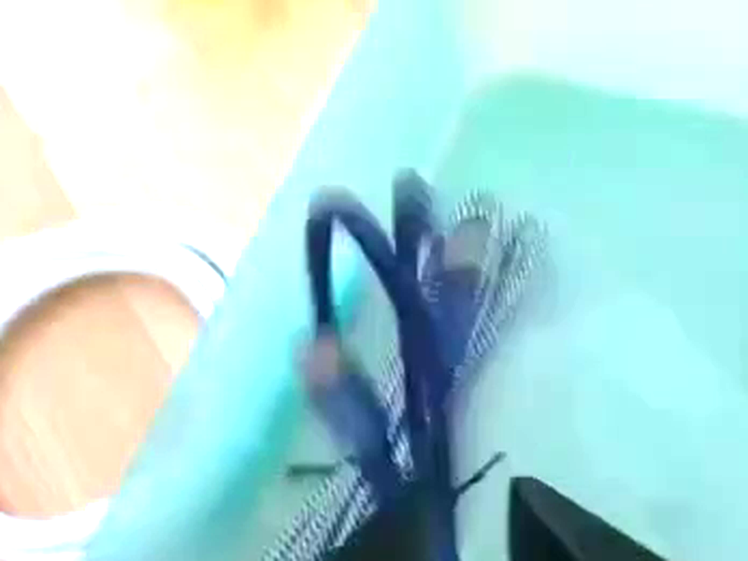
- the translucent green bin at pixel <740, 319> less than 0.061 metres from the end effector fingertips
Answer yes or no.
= no
